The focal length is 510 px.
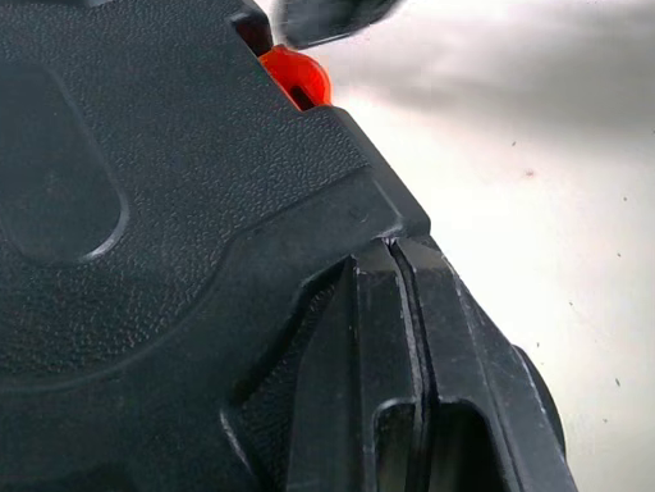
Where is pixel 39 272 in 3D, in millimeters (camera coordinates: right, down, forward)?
(-50, 5, 89)

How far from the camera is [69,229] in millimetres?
93

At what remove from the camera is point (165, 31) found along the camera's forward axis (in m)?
0.121

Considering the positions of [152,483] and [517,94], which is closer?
[152,483]

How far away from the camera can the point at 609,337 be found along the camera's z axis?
0.149 meters

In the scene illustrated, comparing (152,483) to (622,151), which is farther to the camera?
(622,151)

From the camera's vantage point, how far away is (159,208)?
97 mm

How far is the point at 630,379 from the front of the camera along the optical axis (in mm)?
143

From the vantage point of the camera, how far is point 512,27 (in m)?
0.207

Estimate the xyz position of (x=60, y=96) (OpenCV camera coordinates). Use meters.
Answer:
(-0.056, -0.031, 0.107)

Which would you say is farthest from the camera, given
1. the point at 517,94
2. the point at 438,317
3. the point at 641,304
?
the point at 517,94

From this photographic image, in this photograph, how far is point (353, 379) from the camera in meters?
0.064

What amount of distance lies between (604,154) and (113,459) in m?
0.182

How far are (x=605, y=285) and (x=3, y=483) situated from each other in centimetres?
16.0

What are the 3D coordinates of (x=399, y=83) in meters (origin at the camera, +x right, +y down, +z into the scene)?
(0.027, -0.061, 0.188)

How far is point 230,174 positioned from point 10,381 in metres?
0.051

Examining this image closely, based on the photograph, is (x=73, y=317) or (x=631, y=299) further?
(x=631, y=299)

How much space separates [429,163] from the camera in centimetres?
17.3

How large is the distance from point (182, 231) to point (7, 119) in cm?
4.5

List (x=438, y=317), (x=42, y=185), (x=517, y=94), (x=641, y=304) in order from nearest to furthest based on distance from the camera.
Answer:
(x=438, y=317)
(x=42, y=185)
(x=641, y=304)
(x=517, y=94)

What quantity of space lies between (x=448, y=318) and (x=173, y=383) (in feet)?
0.147

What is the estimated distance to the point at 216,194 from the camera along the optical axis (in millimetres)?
99

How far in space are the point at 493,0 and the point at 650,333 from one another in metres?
0.152
